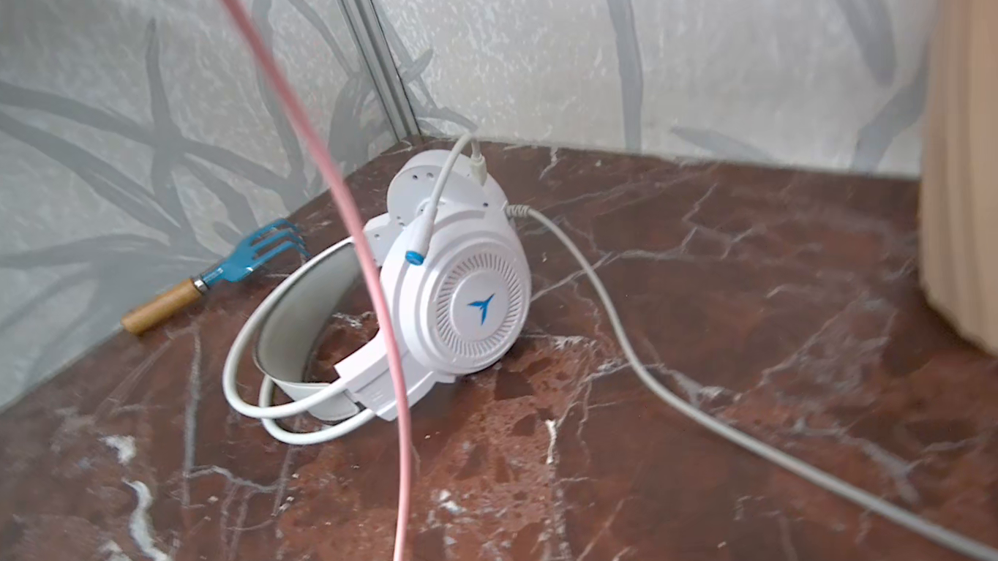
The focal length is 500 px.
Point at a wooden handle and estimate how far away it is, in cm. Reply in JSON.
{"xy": [184, 295], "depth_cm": 51.4}
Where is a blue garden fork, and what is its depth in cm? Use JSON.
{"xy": [276, 237], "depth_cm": 53.2}
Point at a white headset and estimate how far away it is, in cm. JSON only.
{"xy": [447, 252], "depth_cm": 26.2}
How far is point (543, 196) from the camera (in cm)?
46.6
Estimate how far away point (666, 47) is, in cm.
43.4
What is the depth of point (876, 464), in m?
0.211
